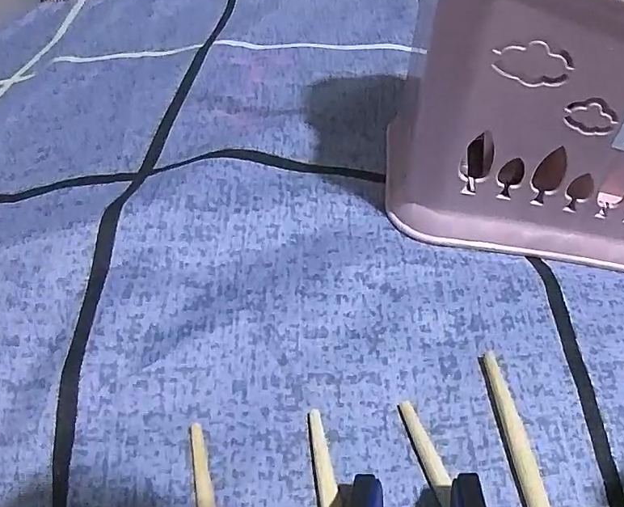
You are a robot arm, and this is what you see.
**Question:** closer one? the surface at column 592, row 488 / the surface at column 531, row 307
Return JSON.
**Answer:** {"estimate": "surface at column 592, row 488"}

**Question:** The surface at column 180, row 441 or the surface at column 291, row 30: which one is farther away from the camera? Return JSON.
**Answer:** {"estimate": "surface at column 291, row 30"}

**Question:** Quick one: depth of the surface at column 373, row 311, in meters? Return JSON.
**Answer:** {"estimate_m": 0.159}

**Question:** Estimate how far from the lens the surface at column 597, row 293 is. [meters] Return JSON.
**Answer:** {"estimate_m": 0.169}

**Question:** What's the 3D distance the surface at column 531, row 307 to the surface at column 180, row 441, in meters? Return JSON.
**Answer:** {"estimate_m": 0.123}

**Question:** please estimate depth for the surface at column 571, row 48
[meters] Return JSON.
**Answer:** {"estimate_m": 0.129}

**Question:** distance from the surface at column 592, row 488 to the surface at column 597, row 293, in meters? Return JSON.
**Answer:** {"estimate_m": 0.082}

